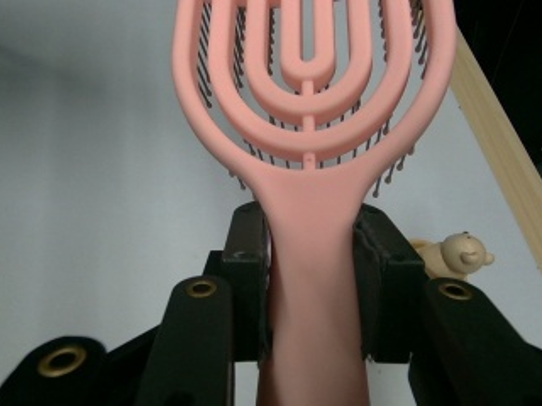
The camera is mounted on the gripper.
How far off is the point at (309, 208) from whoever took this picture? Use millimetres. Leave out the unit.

77

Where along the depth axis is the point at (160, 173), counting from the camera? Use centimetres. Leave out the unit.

31.4

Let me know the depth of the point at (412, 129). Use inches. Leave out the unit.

3.1

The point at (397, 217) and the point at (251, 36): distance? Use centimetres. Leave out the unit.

29.4

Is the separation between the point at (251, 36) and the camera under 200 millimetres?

Yes

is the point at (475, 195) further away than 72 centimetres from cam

No

